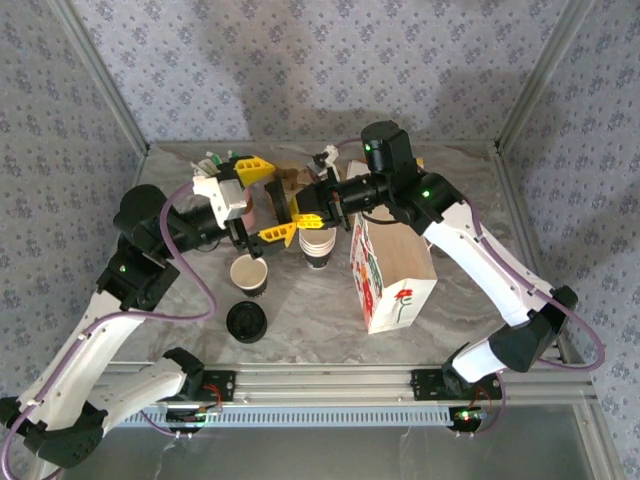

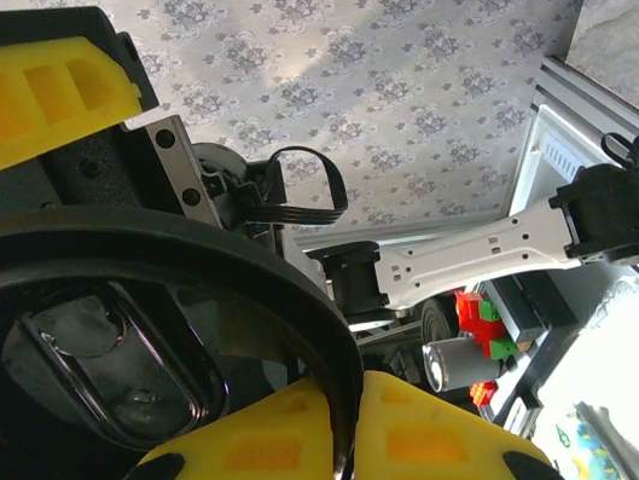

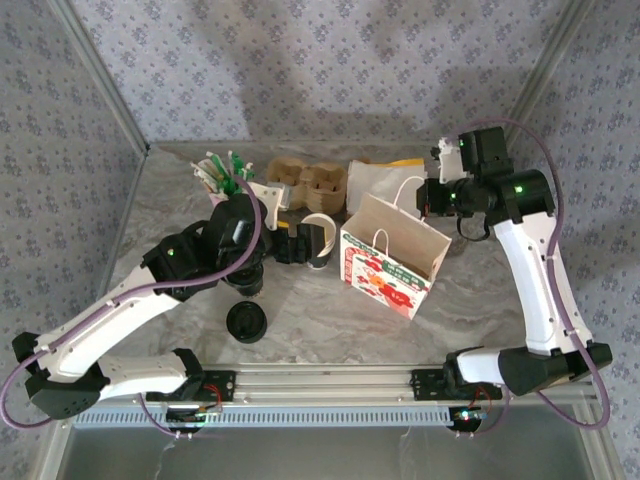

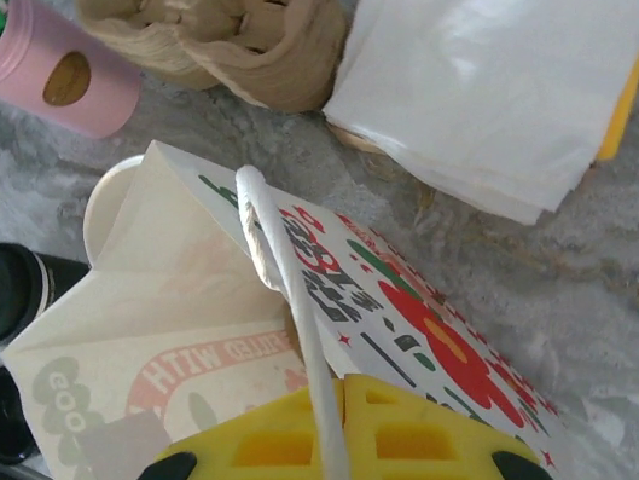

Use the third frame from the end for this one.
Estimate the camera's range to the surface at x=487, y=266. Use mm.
447 millimetres
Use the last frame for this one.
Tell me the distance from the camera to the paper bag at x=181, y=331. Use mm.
240 millimetres
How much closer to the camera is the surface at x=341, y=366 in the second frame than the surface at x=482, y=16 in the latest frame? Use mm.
279 millimetres
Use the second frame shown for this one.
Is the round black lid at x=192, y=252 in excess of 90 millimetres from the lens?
No
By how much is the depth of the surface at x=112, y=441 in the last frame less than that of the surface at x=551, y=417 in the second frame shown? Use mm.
563 millimetres
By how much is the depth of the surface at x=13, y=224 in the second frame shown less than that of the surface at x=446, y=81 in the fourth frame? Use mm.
295 millimetres
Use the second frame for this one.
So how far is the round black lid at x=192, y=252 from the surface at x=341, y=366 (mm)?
32 millimetres
